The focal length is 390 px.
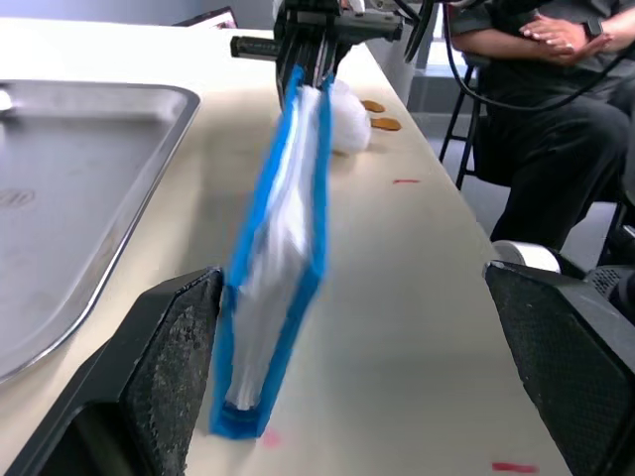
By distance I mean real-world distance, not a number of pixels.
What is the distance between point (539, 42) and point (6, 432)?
119.7 cm

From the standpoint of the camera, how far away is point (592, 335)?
0.06 metres

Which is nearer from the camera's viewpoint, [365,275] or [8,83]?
[365,275]

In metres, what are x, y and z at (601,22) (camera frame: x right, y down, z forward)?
(0.707, -0.541, 0.950)

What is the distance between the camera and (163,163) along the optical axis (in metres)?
0.26

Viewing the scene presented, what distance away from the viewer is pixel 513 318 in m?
0.09

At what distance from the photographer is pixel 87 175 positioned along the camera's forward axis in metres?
0.28

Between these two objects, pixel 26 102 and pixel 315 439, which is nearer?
pixel 315 439

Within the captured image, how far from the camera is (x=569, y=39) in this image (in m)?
0.94

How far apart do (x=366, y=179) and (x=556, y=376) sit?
8.89 inches

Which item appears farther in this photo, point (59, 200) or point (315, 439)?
point (59, 200)

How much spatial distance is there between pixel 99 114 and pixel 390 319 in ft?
1.07

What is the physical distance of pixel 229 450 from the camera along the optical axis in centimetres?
13.6

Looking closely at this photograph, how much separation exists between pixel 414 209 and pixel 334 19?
0.432ft

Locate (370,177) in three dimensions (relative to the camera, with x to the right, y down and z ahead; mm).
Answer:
(39, -47, 292)

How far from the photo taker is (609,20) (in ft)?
3.12

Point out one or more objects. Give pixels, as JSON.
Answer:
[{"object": "person", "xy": [541, 89]}]

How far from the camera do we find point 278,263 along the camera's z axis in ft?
0.33
